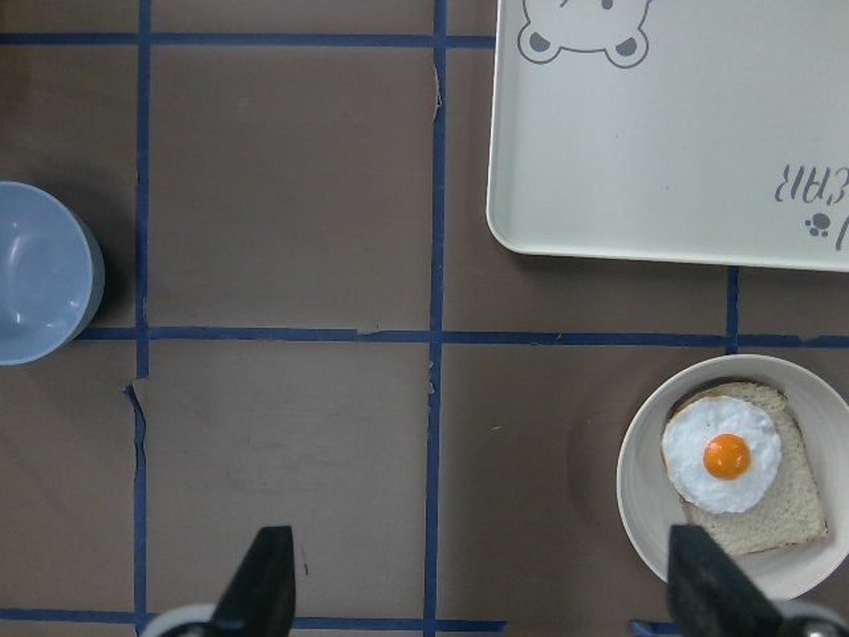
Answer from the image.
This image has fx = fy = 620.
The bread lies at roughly 48.2cm from the camera.
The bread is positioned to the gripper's right.
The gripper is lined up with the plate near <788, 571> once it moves 27.1cm right and 17.7cm down.
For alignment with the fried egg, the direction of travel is right.
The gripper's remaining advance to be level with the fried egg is 30.7cm.
